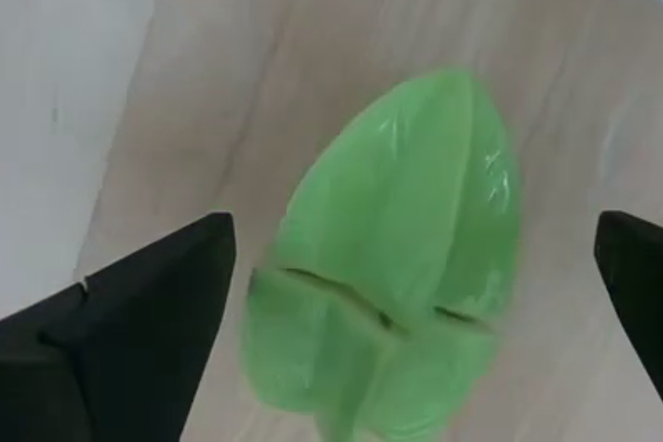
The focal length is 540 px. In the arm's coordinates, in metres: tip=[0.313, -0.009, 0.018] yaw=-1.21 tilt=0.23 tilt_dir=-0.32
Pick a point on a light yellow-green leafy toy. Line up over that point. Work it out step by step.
Light yellow-green leafy toy: pixel (378, 292)
Going straight down, the gripper lands at: (420, 241)
Error right in the image ~ -0.009 m
Error up in the image ~ -0.008 m
Image right, in the arm's axes = (cos(yaw), sin(yaw)) = (cos(-1.21), sin(-1.21)) = (0.353, -0.936)
Image up, in the arm's axes = (-sin(yaw), cos(yaw)) = (0.936, 0.353)
Move = error right * image right + error up * image up = -0.009 * (0.353, -0.936) + (-0.008) * (0.936, 0.353) = (-0.011, 0.006) m
Target = tip + move = (0.313, -0.009) + (-0.011, 0.006) = (0.302, -0.003) m
Distance to move = sqrt((-0.011)**2 + 0.006**2) = 0.013 m
Already lined up (within 0.02 m)? 0.013 < 0.02, so yes
